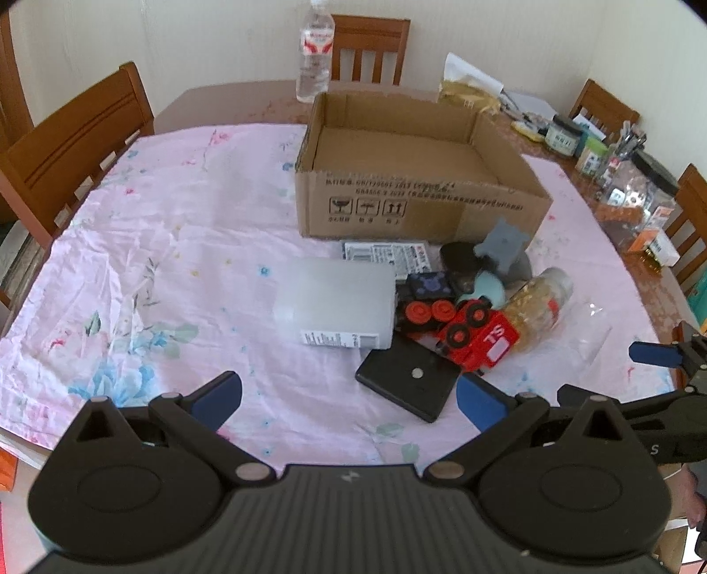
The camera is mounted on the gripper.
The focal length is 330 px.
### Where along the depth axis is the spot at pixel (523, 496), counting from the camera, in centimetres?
About 4.7 cm

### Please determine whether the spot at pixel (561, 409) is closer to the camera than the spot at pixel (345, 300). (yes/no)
Yes

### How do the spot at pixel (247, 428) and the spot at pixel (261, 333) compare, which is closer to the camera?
The spot at pixel (247, 428)

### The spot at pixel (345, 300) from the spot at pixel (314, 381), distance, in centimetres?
About 6.4 cm

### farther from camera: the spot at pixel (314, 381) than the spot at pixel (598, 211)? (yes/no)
No

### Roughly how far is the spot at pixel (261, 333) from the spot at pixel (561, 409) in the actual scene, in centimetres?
About 21.7 cm

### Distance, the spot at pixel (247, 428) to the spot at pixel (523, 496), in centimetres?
About 19.6 cm

